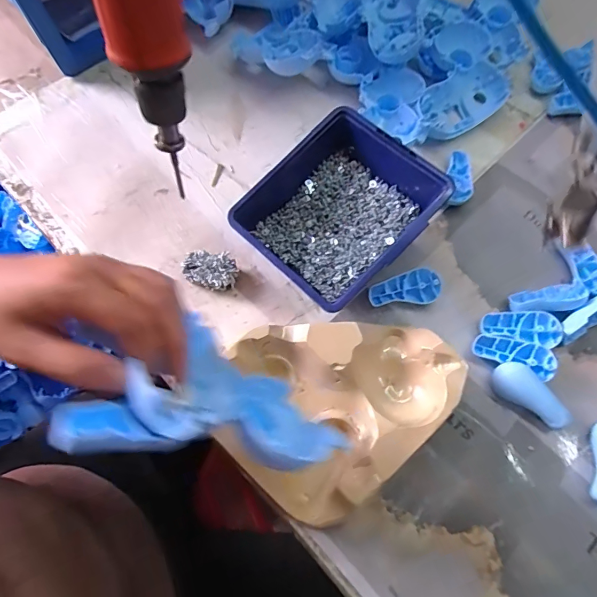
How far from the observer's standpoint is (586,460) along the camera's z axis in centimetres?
35.7

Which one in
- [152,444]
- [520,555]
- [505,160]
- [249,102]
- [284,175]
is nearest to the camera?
[152,444]

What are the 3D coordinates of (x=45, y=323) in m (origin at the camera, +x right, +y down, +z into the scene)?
(-0.137, 0.014, 0.227)

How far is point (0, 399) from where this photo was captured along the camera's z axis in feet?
2.111

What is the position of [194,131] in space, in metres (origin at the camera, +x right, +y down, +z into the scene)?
(-0.128, -0.204, 0.515)

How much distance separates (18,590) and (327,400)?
23.2cm

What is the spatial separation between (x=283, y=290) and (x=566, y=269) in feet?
0.924

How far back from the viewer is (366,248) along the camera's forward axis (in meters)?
0.416

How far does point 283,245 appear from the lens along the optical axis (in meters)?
0.426

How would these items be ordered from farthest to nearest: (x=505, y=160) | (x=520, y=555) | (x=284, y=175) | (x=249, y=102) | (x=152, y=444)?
(x=249, y=102)
(x=505, y=160)
(x=284, y=175)
(x=520, y=555)
(x=152, y=444)

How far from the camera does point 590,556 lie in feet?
1.079

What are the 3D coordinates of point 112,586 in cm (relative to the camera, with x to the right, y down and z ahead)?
(-14.4, 22.2, 32.4)

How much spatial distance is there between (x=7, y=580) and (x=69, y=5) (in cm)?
67.2

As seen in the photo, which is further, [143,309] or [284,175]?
[284,175]

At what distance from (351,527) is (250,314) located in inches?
8.14

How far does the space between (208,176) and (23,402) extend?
1.578 ft

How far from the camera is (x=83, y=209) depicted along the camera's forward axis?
0.474m

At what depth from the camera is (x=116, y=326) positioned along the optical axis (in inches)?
8.74

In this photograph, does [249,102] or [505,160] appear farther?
[249,102]

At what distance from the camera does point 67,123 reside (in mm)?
516

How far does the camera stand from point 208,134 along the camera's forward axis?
512mm

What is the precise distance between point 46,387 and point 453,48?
29.71 inches

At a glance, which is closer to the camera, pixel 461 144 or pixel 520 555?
pixel 520 555
